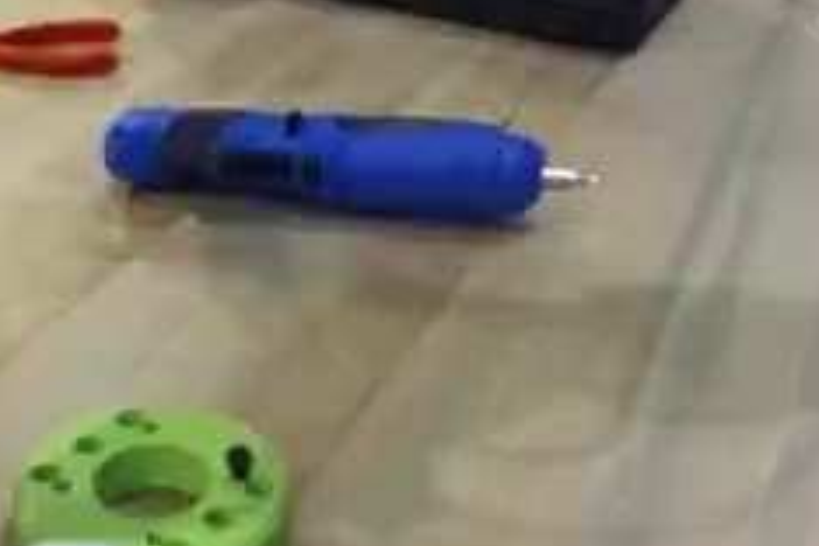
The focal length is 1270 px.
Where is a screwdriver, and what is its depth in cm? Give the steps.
Location: (327, 159)
Endpoints: (102, 155), (584, 177)
Apparent size = sqrt((584 - 102)^2 + (177 - 155)^2) = 483 px
Real size ≈ 23.5 cm
Depth = focal length * real size / apparent size = 1270 * 23.5 / 483 = 61.8 cm
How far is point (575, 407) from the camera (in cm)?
48.6
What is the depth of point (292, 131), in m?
0.586
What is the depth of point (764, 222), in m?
0.615
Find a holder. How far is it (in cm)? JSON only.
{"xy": [64, 509], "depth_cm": 39.6}
